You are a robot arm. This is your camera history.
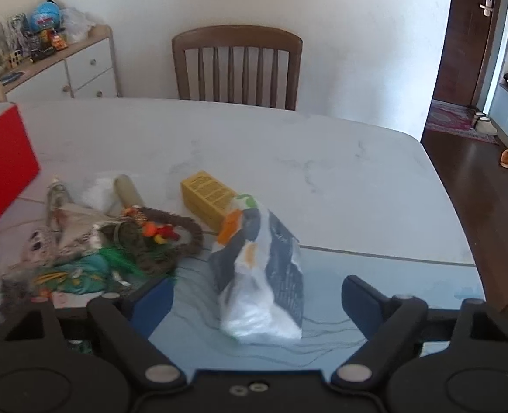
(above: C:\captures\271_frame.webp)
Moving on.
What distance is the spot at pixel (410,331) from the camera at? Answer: 0.071m from the camera.
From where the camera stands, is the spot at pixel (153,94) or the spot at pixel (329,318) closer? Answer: The spot at pixel (329,318) is closer to the camera.
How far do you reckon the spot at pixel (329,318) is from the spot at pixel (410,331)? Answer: About 0.182m.
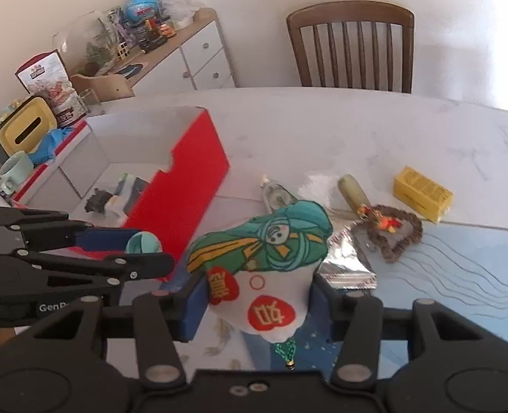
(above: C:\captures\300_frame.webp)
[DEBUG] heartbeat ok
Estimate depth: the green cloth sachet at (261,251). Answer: Its depth is about 0.132m.
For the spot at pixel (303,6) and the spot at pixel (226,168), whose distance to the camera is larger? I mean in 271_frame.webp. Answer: My answer is the spot at pixel (303,6).
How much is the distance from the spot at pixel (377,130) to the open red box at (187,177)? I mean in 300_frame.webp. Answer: My estimate is 0.297m.
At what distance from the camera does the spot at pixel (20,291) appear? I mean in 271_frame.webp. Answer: That's 0.212m.
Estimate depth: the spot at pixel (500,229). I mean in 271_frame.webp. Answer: About 1.373m.
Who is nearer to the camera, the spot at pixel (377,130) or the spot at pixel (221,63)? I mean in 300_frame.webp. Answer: The spot at pixel (377,130) is in front.
